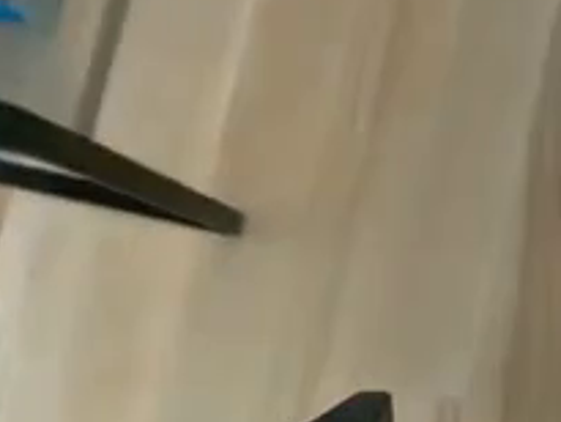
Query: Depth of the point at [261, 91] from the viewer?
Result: It's roughly 42.4cm from the lens.
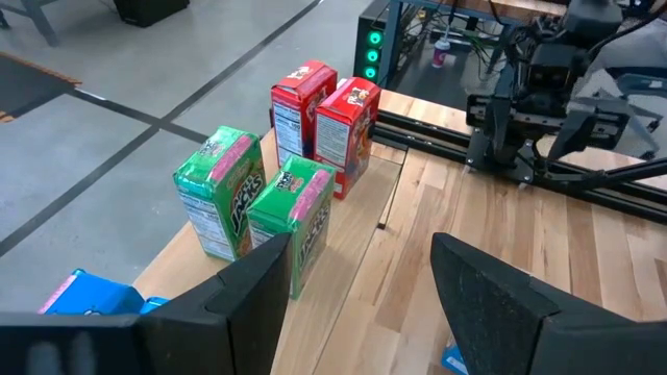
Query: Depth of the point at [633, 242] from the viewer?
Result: It's roughly 57.6cm from the lens.
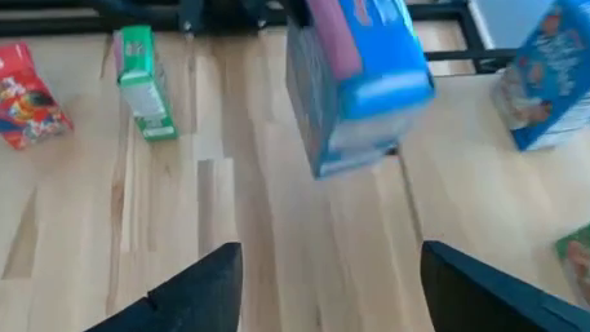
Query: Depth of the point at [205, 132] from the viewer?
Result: It's roughly 55.7cm from the lens.
